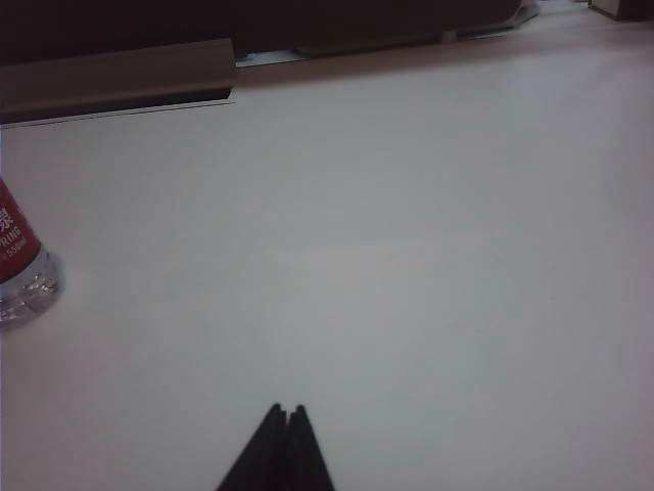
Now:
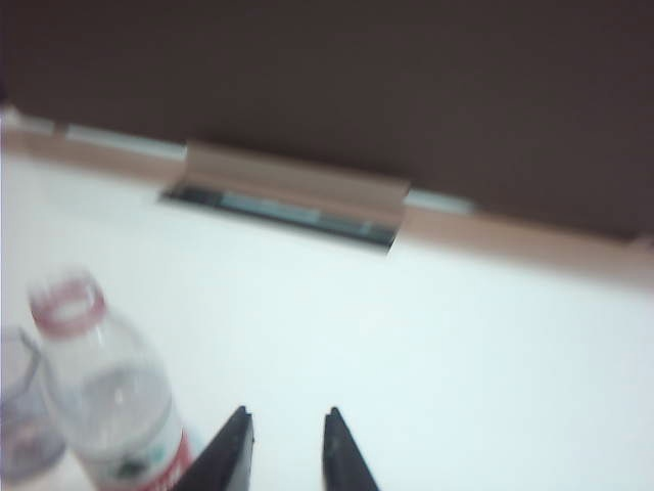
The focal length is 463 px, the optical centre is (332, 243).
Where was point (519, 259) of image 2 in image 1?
[350, 73]
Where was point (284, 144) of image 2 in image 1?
[97, 41]
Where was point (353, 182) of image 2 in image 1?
[178, 55]
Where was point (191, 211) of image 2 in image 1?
[14, 125]
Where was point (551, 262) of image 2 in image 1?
[378, 67]
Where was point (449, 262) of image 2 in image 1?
[287, 89]
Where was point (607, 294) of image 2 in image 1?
[428, 71]
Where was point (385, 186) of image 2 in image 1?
[211, 50]
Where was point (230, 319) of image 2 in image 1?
[70, 175]
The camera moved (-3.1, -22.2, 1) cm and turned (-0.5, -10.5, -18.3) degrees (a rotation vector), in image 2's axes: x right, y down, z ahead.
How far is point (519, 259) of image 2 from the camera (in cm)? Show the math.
Match in image 1: (350, 73)
Lens distortion: small
Corrected for the turn = (350, 73) rotated by (0.5, 10.5, 18.3) degrees = (491, 91)
Disparity in y = 91 − 259 = -168 px
Pixels from centre = 91 − 243 = -152 px
Depth = (focal length × move down − pixels from centre × move ahead) / disparity = (463 × (-22.2) − (-152) × 1) / (-168) = (-10278.6 − (-152)) / (-168) = -10126.6 / (-168) = 60.3 cm
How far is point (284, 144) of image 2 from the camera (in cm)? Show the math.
Match in image 1: (97, 41)
Lens distortion: small
Corrected for the turn = (97, 41) rotated by (0.5, 10.5, 18.3) degrees = (263, 1)
Disparity in y = 1 − 144 = -143 px
Pixels from centre = 1 − 243 = -242 px
Depth = (focal length × move down − pixels from centre × move ahead) / disparity = (463 × (-22.2) − (-242) × 1) / (-143) = (-10278.6 − (-242)) / (-143) = -10036.6 / (-143) = 70.2 cm
